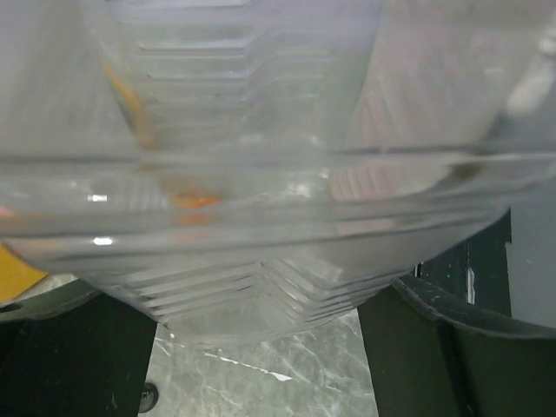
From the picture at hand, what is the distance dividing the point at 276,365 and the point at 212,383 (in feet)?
0.251

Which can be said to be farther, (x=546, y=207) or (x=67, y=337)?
(x=546, y=207)

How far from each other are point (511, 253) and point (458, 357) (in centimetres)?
49.4

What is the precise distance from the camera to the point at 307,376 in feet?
1.290

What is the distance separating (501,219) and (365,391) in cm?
31.6

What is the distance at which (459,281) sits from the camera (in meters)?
0.447

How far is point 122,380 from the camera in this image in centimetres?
10.1

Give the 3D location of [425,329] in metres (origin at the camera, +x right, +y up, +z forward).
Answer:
(0.035, -0.028, 0.080)

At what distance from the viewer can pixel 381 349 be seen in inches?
4.45

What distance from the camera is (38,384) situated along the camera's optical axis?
0.066 m

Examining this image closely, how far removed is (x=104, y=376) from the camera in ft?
0.298

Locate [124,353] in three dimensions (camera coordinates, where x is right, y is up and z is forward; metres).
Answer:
(-0.046, -0.043, 0.102)

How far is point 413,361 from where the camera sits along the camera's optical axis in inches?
3.44

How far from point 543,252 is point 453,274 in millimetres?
137

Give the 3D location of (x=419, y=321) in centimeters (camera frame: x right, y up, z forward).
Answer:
(3.5, -2.7, 8.3)

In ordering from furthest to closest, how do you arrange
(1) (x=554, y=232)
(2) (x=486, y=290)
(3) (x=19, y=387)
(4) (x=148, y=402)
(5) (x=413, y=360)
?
(1) (x=554, y=232) → (2) (x=486, y=290) → (4) (x=148, y=402) → (5) (x=413, y=360) → (3) (x=19, y=387)

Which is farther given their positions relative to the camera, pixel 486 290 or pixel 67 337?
pixel 486 290

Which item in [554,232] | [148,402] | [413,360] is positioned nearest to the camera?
[413,360]

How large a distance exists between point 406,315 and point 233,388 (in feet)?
1.161

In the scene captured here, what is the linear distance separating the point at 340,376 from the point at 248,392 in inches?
4.24

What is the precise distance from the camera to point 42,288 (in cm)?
43.5

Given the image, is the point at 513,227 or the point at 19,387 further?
the point at 513,227

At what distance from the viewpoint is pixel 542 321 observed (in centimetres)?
42.1
